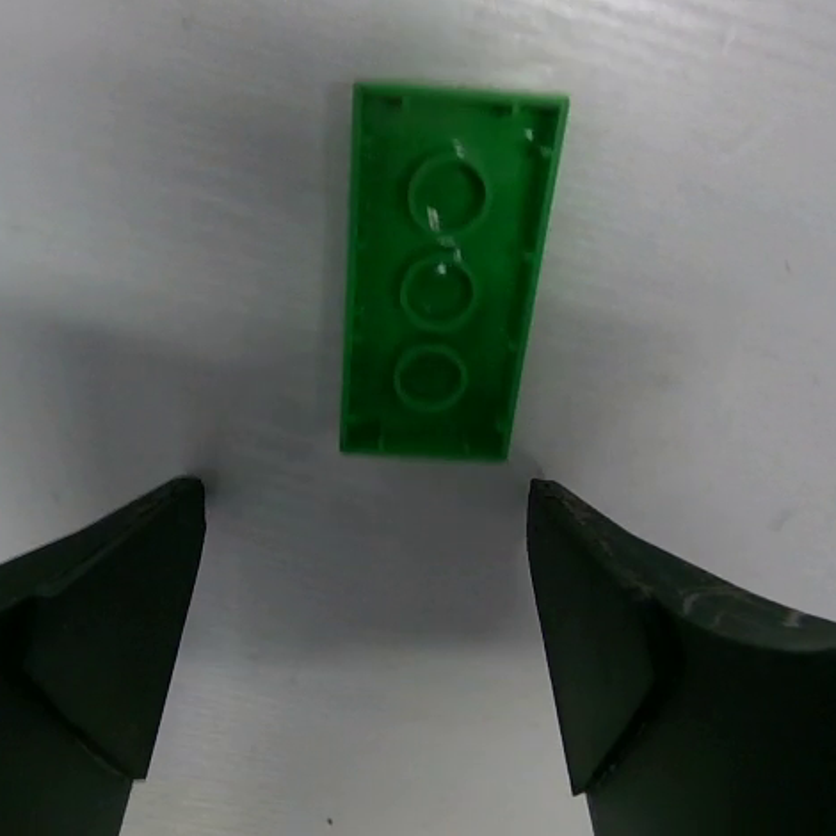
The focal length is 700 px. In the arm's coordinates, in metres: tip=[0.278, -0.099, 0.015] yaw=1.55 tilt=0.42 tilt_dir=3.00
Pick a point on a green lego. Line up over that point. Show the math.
Green lego: pixel (454, 164)
Where the gripper would land: (361, 490)
Offset right in the picture ≈ 0.017 m
Offset up in the picture ≈ 0.068 m
Picture right, in the arm's axes = (cos(yaw), sin(yaw)) = (cos(1.55), sin(1.55)) = (0.021, 1.000)
Picture up, in the arm's axes = (-sin(yaw), cos(yaw)) = (-1.000, 0.021)
Move = offset right · picture right + offset up · picture up = 0.017 · (0.021, 1.000) + 0.068 · (-1.000, 0.021) = (-0.068, 0.018) m
Target = tip + move = (0.278, -0.099) + (-0.068, 0.018) = (0.210, -0.081) m
Length of the move = √((-0.068)² + 0.018²) = 0.070 m
Lined up before moving (within 0.02 m)? 0.070 ≥ 0.02, so no
